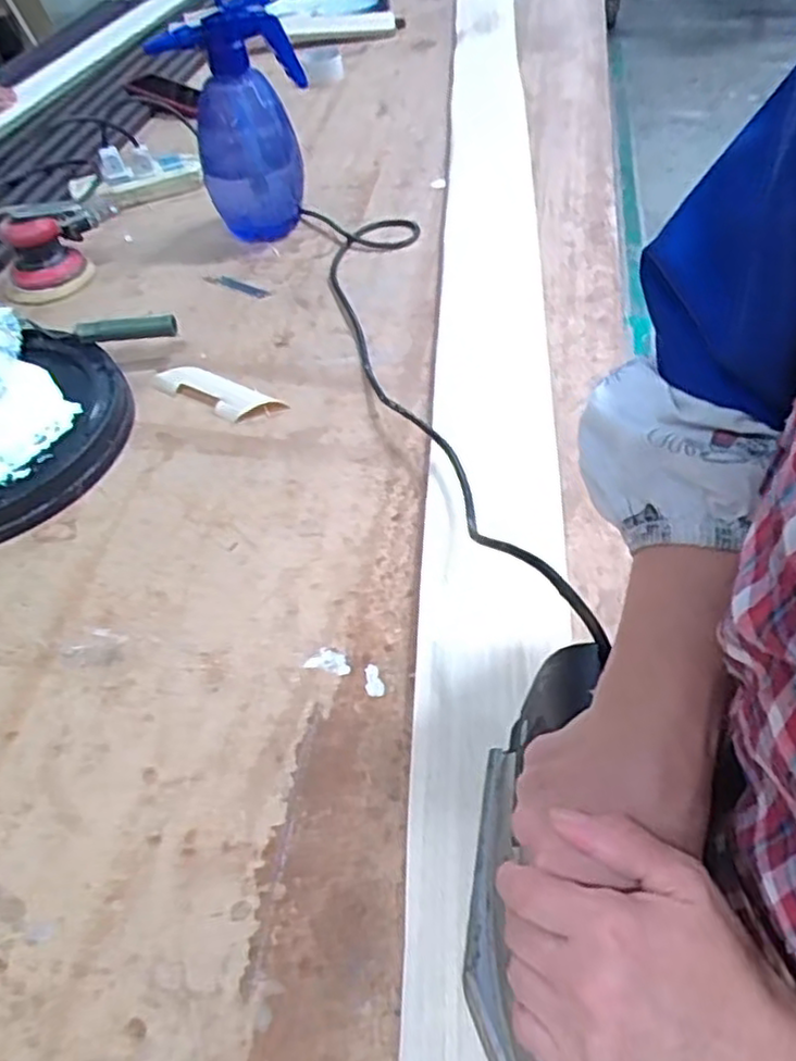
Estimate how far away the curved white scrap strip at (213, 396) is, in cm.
81.3
